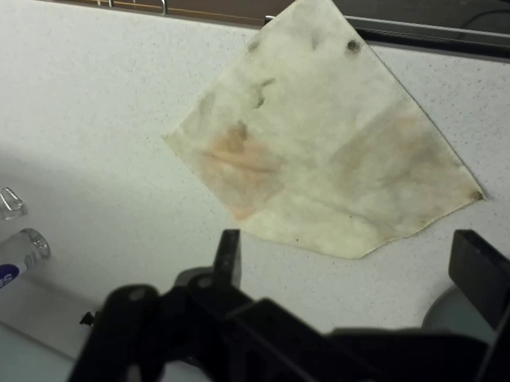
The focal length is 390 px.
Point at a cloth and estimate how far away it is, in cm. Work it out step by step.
Location: (320, 127)
Edges: (237, 57), (392, 241)
Span in pixels = sqrt((392 - 237)^2 + (241 - 57)^2) = 241 px
Actual span: about 28.7 cm
Depth = focal length * actual span / span in pixels = 390 * 28.7 / 241 = 46.4 cm
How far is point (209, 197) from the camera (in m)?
0.566
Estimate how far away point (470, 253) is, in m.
0.143
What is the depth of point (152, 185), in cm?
60.0
